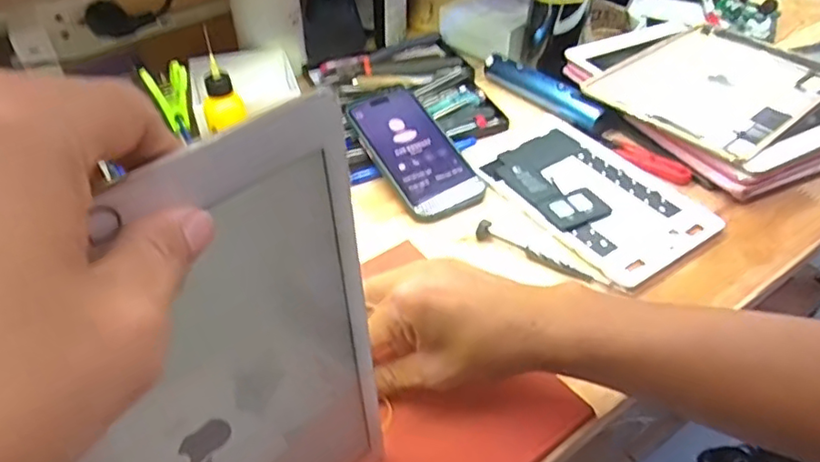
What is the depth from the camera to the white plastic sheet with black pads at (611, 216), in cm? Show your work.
Edge pixels: (494, 135), (678, 259)
Physical size parallel to the image plane ≈ 19.8 cm
Apparent size = √((678 - 494)² + (259 - 135)²) = 222 px
Focal length ≈ 610 px
Distance from the camera = focal length · physical size / apparent size = 610 · 19.8 / 222 = 54.4 cm
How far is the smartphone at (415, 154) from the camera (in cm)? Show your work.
Edge pixels: (371, 96), (456, 212)
Physical size parallel to the image plane ≈ 13.3 cm
Apparent size = √((456 - 371)² + (212 - 96)²) = 144 px
Distance from the camera = focal length · physical size / apparent size = 610 · 13.3 / 144 = 56.3 cm
